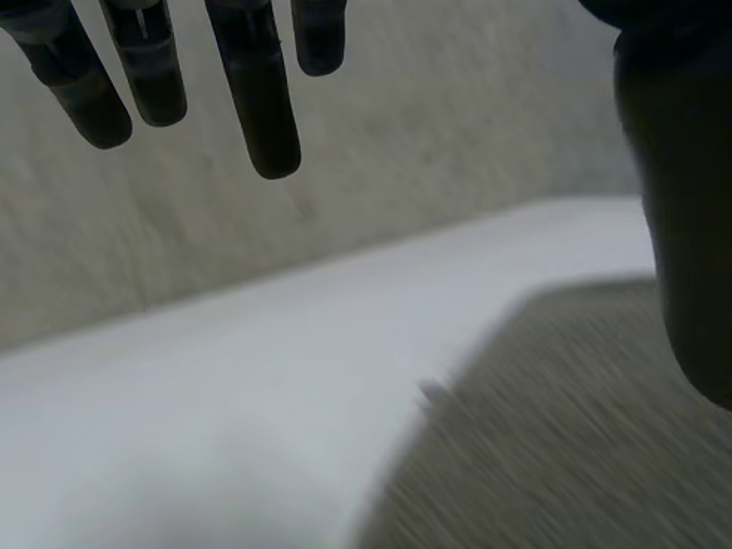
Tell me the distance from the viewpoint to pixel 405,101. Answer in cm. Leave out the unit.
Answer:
79.2
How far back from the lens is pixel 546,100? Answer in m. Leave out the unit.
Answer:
0.928
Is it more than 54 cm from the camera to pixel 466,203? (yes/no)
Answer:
yes
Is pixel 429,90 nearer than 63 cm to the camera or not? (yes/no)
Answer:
no
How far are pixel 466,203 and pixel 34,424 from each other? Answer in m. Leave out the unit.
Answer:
0.641
